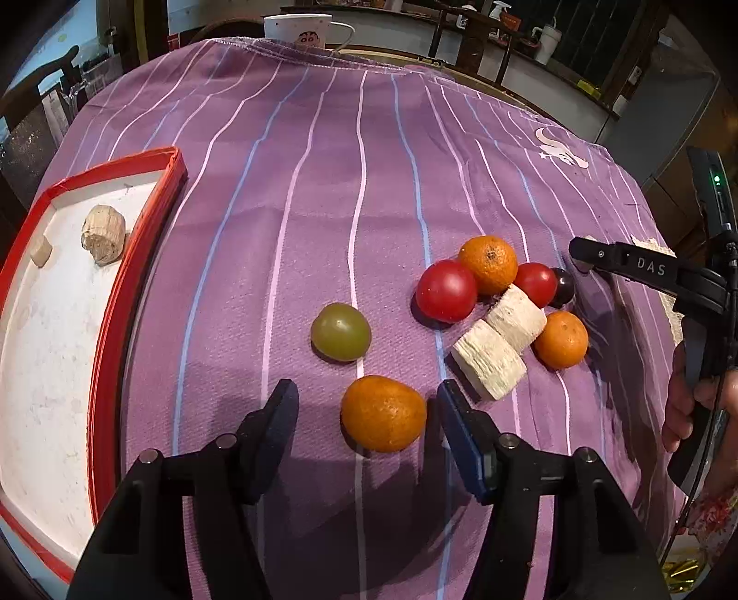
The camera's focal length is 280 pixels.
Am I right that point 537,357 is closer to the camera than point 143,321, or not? No.
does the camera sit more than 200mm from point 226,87 Yes.
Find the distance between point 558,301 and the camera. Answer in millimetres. 163mm.
